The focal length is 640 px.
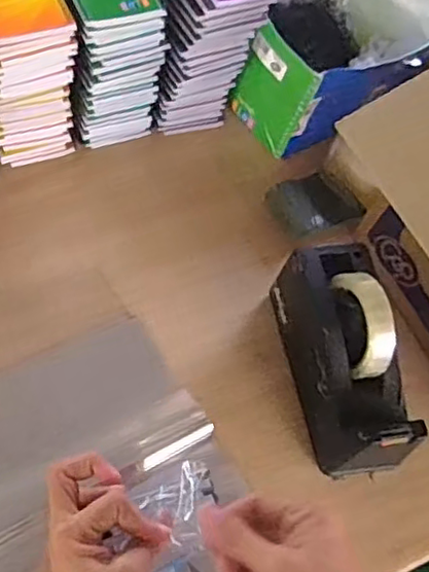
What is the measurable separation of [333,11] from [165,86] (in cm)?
30.4

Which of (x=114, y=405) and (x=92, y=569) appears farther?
(x=114, y=405)

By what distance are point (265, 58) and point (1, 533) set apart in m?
0.594

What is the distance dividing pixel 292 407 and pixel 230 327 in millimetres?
101

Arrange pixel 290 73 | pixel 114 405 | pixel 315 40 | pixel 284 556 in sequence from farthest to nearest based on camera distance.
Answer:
pixel 315 40
pixel 290 73
pixel 114 405
pixel 284 556

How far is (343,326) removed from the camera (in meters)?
0.632

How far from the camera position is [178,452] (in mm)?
631

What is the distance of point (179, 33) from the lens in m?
0.688

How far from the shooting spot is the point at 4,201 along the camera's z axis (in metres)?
0.738

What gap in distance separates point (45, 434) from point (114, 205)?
0.282 metres

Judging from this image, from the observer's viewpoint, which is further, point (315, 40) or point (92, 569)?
point (315, 40)

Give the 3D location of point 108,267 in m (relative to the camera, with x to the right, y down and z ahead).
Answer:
(-0.120, -0.020, 0.703)

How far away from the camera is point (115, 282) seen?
0.694 meters

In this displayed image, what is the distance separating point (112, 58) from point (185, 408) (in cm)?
37.8

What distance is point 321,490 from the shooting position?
25.03 inches

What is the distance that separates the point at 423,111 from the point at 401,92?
0.074ft

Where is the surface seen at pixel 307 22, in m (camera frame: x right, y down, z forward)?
(0.115, -0.343, 0.854)

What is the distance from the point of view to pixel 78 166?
0.777 metres

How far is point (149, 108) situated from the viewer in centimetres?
77.5

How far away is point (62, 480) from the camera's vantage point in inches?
17.20

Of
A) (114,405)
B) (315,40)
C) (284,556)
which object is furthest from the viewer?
(315,40)

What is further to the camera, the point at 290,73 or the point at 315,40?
the point at 315,40

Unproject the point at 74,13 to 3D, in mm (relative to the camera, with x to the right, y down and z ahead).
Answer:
(-140, -272, 618)
